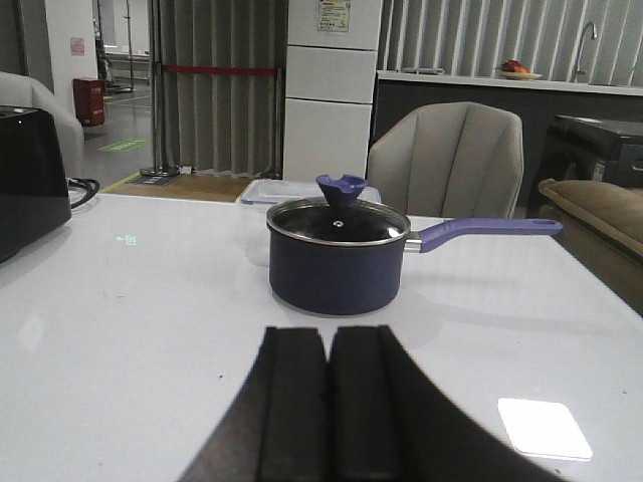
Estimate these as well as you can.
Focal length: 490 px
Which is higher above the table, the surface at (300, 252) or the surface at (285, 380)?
the surface at (285, 380)
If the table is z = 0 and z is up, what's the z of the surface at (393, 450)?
215 mm
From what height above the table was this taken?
274 mm
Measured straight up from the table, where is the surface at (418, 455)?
219 mm
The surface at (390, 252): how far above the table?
74 mm
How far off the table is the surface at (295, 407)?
216 mm
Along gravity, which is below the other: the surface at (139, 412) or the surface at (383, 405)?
the surface at (139, 412)
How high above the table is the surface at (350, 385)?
215 mm
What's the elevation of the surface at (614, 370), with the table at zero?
0 mm
